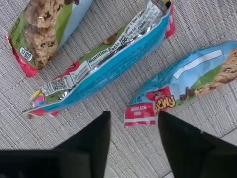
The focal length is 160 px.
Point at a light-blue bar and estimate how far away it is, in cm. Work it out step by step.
Pixel: (193, 74)
Endpoints: (180, 60), (199, 95)
Size in the image = sqrt((199 - 180)**2 + (95 - 60)**2) = 40 px
Physical size ~ 3.7 cm
Distance from the camera = focal length * physical size / size in the image = 160 * 3.7 / 40 = 14.8 cm
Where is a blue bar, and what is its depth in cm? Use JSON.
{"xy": [110, 54], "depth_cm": 12.1}
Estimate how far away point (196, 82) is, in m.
0.143
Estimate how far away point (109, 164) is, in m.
0.175
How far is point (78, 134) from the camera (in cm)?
7.1
